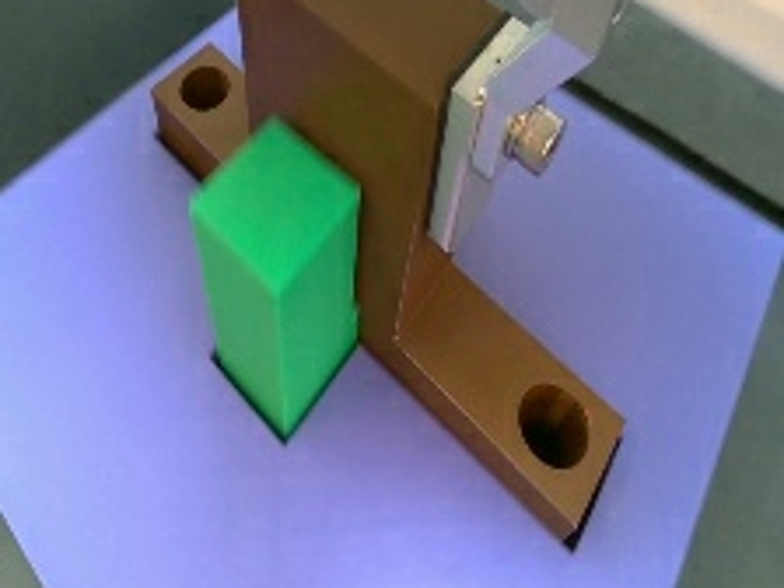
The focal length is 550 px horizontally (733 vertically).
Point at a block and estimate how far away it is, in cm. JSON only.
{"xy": [274, 225], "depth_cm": 12.7}
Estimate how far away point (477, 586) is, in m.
0.14
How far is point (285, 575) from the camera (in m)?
0.14
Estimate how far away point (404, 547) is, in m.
0.14
